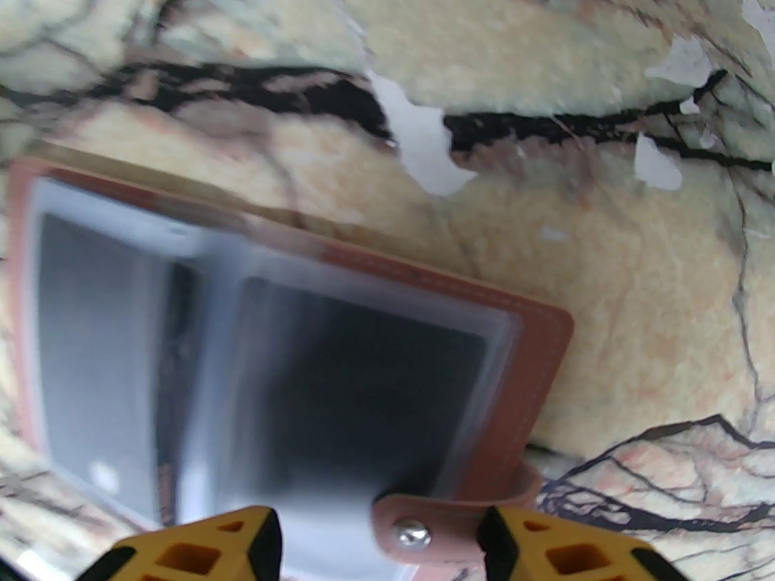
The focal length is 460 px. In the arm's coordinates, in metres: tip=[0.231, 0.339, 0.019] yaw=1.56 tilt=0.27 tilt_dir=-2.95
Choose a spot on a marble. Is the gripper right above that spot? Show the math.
Marble: at (422, 138)
Spot straight below the gripper: (399, 462)
Error right in the picture ≈ 0.004 m
Error up in the picture ≈ 0.073 m
Picture right, in the arm's axes = (cos(yaw), sin(yaw)) = (cos(1.56), sin(1.56)) = (0.011, 1.000)
Picture up, in the arm's axes = (-sin(yaw), cos(yaw)) = (-1.000, 0.011)
Move = error right × picture right + error up × picture up = 0.004 × (0.011, 1.000) + 0.073 × (-1.000, 0.011) = (-0.073, 0.005) m
Target = tip + move = (0.231, 0.339) + (-0.073, 0.005) = (0.158, 0.344) m
Distance to move = √((-0.073)² + 0.005²) = 0.073 m
Lined up (within 0.02 m)? 0.073 ≥ 0.02, so no
